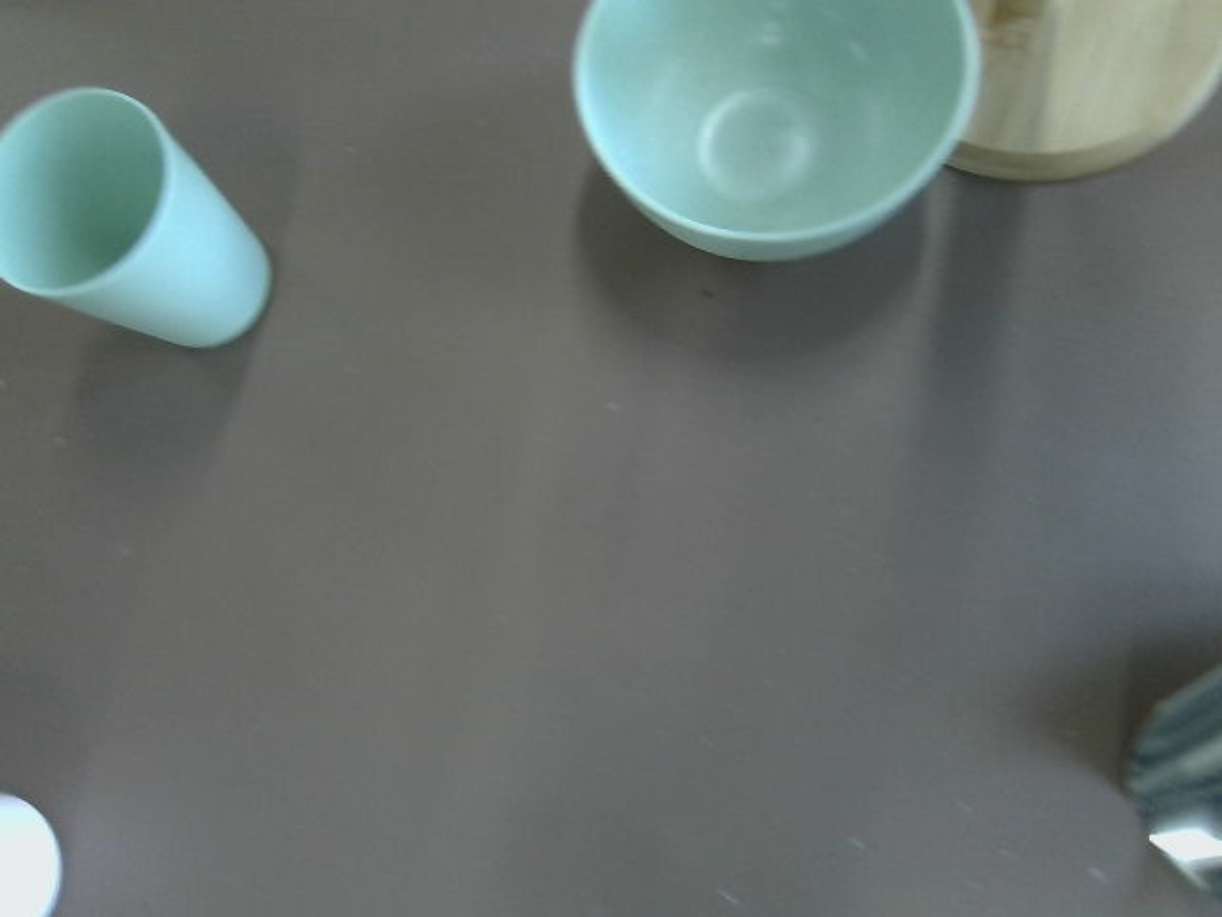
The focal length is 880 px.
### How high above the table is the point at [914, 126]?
approximately 3.1cm

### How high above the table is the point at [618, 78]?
approximately 4.1cm

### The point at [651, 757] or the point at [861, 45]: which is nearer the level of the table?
the point at [651, 757]

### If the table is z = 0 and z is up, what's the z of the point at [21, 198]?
approximately 6.8cm

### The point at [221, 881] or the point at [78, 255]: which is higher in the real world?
the point at [78, 255]

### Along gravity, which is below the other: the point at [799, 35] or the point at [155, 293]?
the point at [799, 35]

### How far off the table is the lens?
approximately 32.5cm

